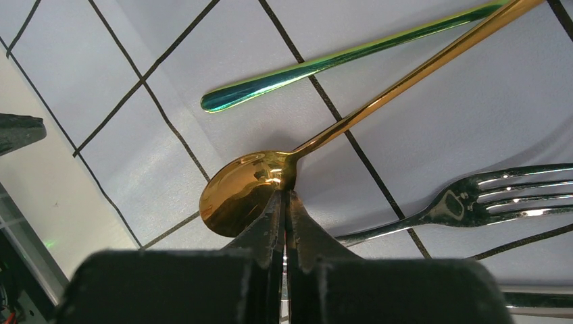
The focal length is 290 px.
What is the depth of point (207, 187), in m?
0.15
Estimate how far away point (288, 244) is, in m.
0.08
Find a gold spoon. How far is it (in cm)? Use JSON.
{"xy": [259, 173], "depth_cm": 14.0}
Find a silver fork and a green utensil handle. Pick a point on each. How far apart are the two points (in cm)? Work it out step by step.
Silver fork: pixel (456, 210), depth ≈ 12.4 cm
Green utensil handle: pixel (226, 97), depth ≈ 14.7 cm
Offset across the image ≈ 11.7 cm
Depth offset = 14.7 − 12.4 = 2.3 cm
Straight-line distance = √(offset across the image² + depth offset²) = √(11.7² + 2.3²) = 11.9 cm
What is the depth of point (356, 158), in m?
0.14
